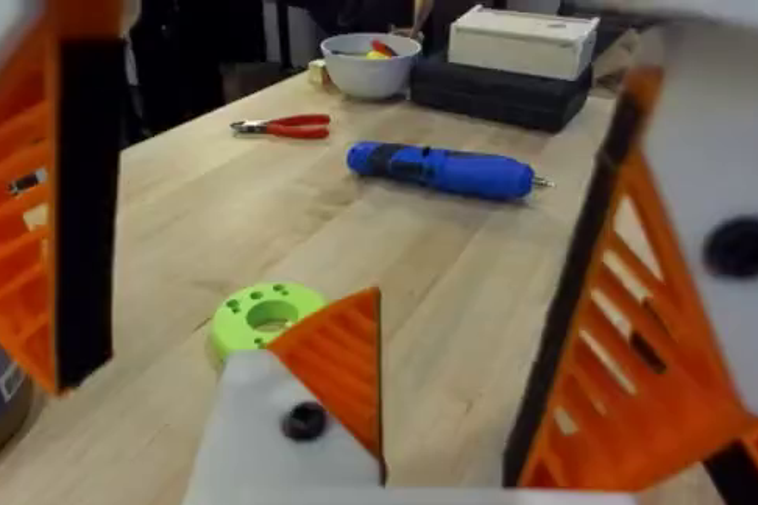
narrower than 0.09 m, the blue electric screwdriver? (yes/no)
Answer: Yes
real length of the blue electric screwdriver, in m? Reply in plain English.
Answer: About 0.211 m, I think.
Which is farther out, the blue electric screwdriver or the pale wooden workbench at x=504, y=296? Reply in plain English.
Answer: The blue electric screwdriver, by depth.
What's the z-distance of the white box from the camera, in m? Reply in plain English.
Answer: Estimated at 0.775 m.
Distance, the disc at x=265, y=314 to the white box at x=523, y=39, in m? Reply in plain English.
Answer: About 0.570 m apart.
